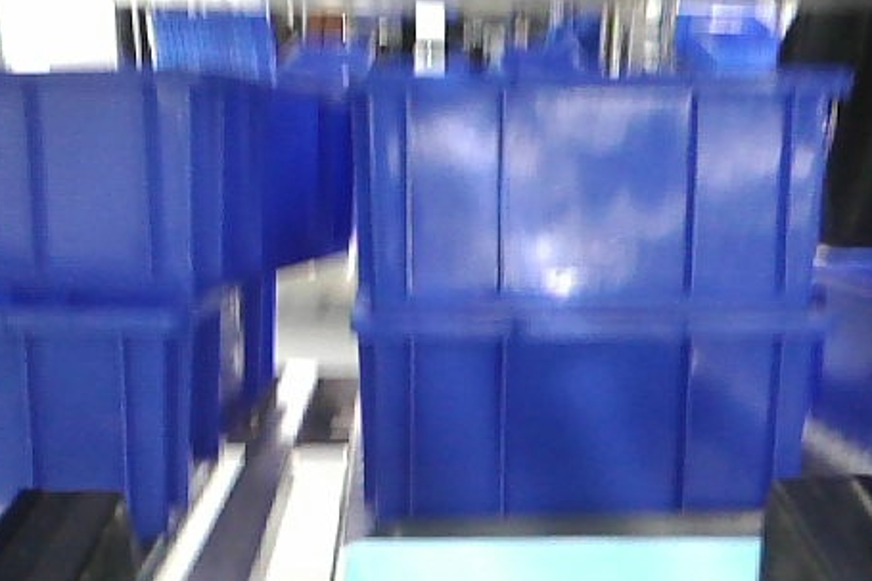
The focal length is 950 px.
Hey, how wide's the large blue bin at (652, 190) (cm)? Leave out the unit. 15.6
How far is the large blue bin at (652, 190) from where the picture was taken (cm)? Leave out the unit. 66.8
